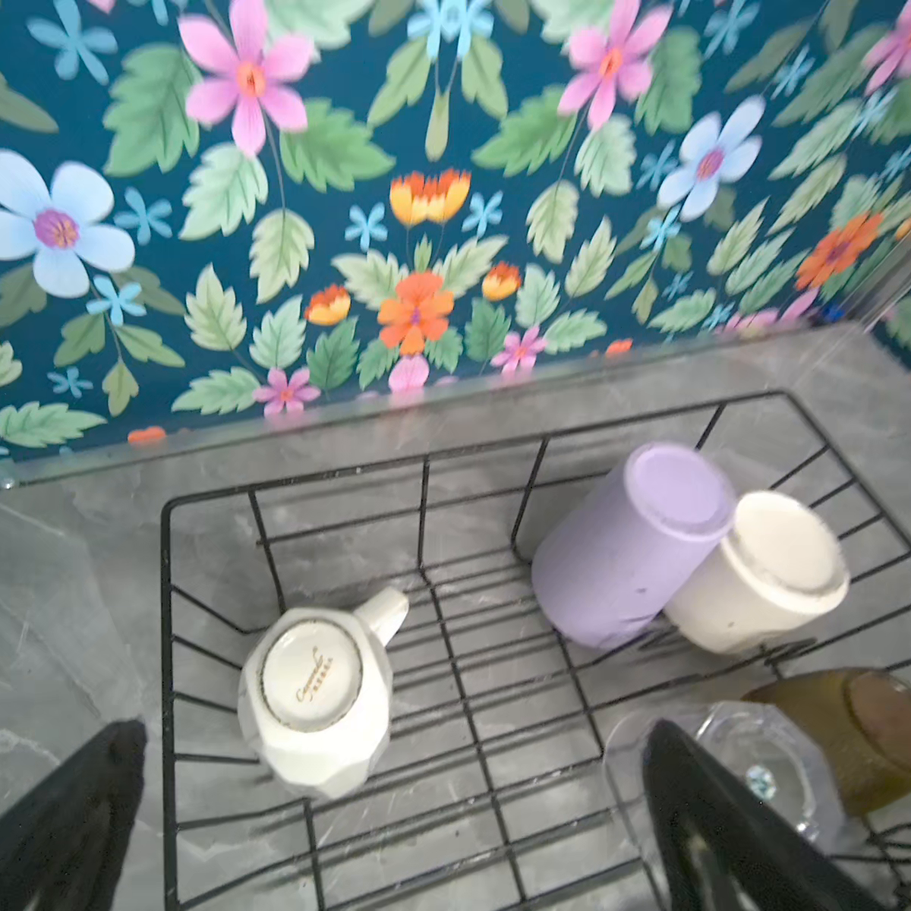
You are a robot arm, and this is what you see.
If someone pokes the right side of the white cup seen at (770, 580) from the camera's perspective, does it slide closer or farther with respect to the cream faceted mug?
closer
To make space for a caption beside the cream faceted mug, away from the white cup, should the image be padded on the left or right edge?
left
